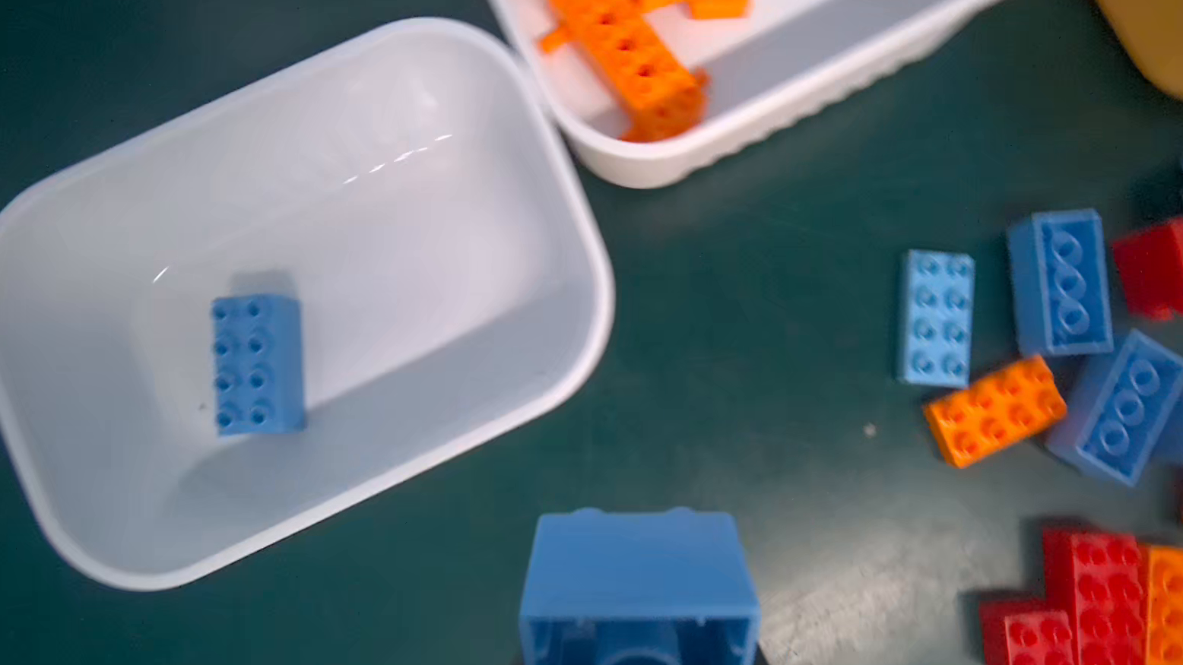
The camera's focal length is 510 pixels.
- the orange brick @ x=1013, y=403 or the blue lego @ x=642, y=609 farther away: The orange brick.
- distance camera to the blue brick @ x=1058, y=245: 256 mm.
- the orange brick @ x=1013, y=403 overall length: 67 mm.
